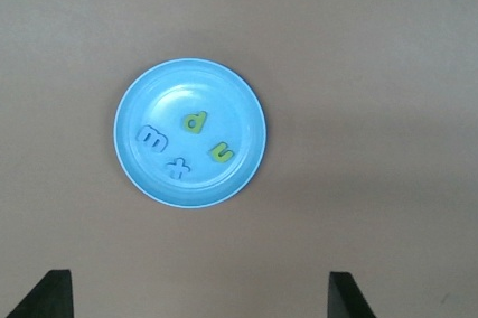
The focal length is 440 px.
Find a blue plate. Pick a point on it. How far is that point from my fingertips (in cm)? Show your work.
Where the fingertips would meet: pixel (200, 296), depth ~ 16.4 cm
Blue plate: pixel (190, 127), depth ~ 58.9 cm
Forward = object depth - fingertip depth = 58.9 - 16.4 = 42.5 cm
Right of the fingertips ~ -3.9 cm
Down from the fingertips ~ -7.0 cm
Distance = sqrt(forward**2 + right**2 + down**2) = sqrt(42.5**2 + (-3.9)**2 + (-7.0)**2) = 43.2 cm
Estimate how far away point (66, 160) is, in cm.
59.5
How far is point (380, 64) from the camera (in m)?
0.59
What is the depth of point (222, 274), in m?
0.63
